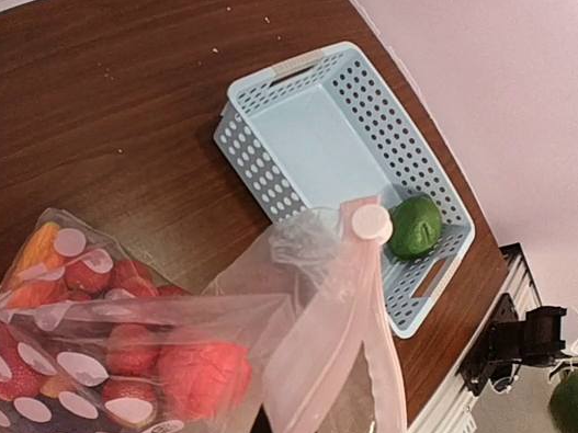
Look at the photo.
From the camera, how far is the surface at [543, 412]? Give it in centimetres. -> 58.6
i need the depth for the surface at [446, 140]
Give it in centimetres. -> 65.3
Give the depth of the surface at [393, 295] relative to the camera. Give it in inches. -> 16.3
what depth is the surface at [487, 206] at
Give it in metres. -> 0.652
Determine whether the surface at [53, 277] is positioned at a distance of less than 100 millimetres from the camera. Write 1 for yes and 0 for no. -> 0
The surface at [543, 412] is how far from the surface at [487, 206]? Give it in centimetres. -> 47.0
